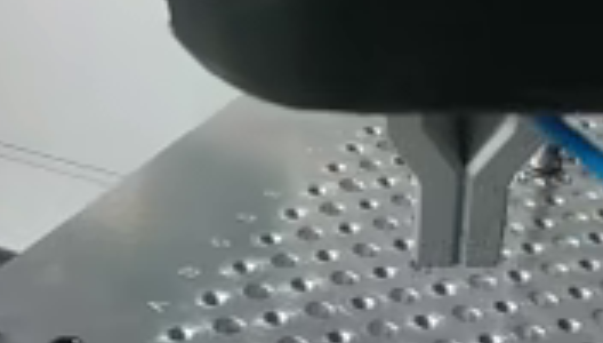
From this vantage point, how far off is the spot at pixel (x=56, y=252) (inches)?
12.9 in
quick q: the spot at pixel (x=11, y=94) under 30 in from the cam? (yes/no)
No
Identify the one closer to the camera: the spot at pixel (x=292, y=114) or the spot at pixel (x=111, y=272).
The spot at pixel (x=111, y=272)
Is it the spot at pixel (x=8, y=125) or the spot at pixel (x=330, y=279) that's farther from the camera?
The spot at pixel (x=8, y=125)
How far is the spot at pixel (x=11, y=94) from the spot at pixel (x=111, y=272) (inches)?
59.6 in
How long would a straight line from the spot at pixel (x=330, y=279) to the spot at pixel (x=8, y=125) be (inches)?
61.3 in
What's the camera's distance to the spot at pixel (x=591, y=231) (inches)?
14.4 in
